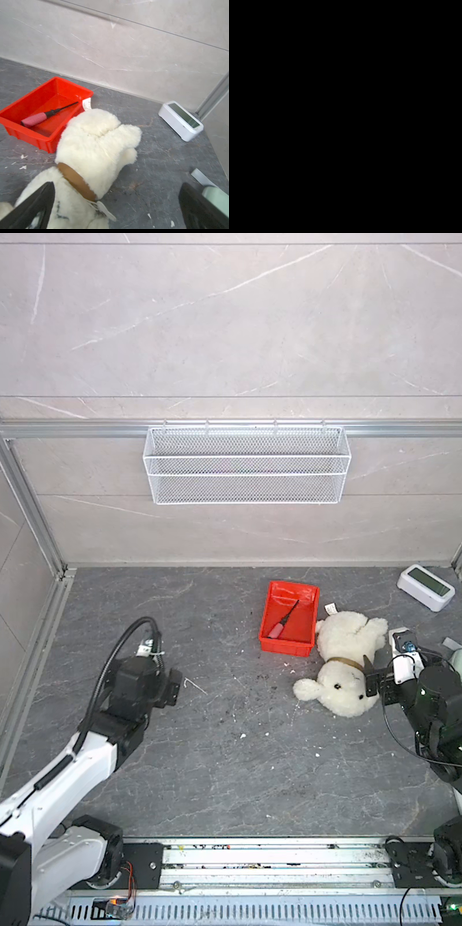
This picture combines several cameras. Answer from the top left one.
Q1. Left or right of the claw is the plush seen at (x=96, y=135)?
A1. Left.

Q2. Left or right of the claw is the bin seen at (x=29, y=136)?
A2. Left.

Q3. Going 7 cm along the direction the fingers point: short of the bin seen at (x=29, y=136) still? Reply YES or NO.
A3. YES.

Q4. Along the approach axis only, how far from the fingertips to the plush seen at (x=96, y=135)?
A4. 12.7 cm.

